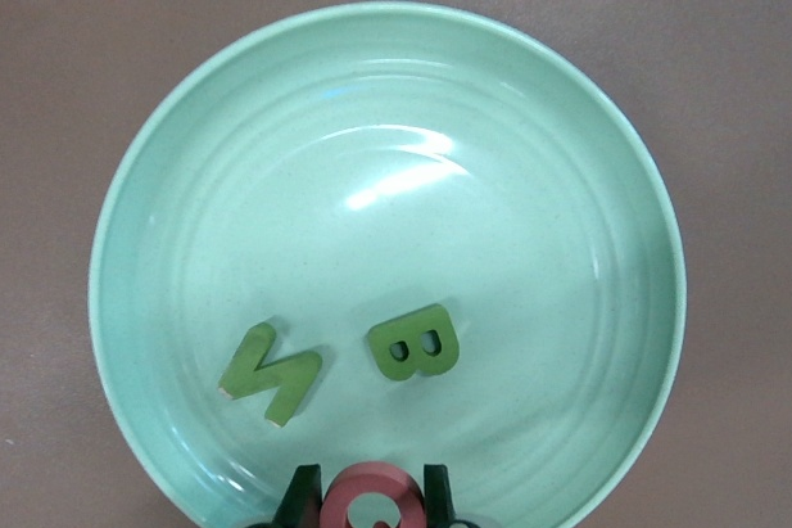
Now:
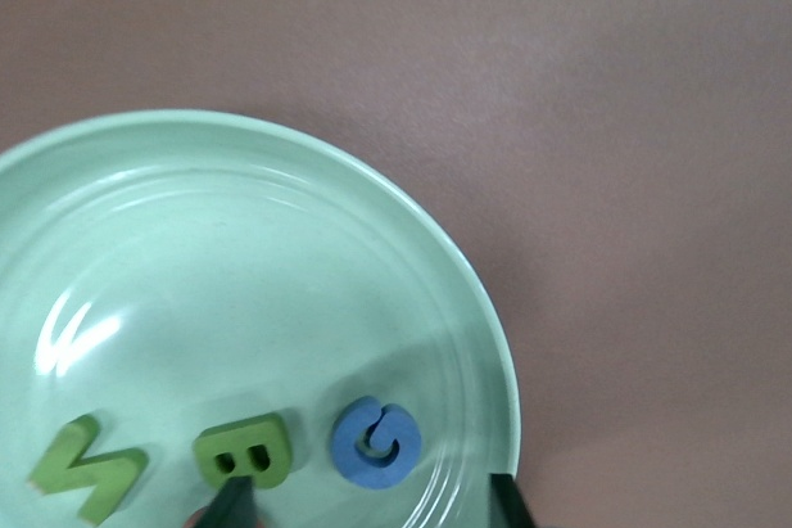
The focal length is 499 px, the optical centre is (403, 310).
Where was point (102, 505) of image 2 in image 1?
[286, 404]
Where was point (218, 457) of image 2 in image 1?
[393, 346]
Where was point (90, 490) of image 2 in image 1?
[275, 390]
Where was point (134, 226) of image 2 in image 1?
[302, 135]
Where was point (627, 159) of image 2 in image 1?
[753, 25]
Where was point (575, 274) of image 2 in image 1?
[708, 144]
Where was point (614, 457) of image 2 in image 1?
[756, 322]
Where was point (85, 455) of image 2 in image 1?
[265, 360]
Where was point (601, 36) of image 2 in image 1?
out of view
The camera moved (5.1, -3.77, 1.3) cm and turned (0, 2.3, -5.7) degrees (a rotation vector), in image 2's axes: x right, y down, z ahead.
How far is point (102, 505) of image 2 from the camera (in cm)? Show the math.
Match in image 1: (286, 404)
Lens distortion: small
Without the rotation = (286, 404) rotated by (0, -2.3, 5.7) degrees = (256, 392)
Shift in x = 256 - 102 = 154 px
Pixels from centre = 256 - 403 = -147 px
Depth = (focal length * move right - pixels from centre * move ahead) / shift = (499 * 5.1 - (-147) * 1.3) / 154 = (2544.9 - (-191.1)) / 154 = 2736 / 154 = 17.8 cm
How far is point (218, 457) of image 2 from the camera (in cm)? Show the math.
Match in image 1: (393, 346)
Lens distortion: small
Without the rotation = (393, 346) rotated by (0, -2.3, 5.7) degrees = (369, 344)
Shift in x = 369 - 218 = 151 px
Pixels from centre = 369 - 403 = -34 px
Depth = (focal length * move right - pixels from centre * move ahead) / shift = (499 * 5.1 - (-34) * 1.3) / 151 = (2544.9 - (-44.2)) / 151 = 2589.1 / 151 = 17.1 cm
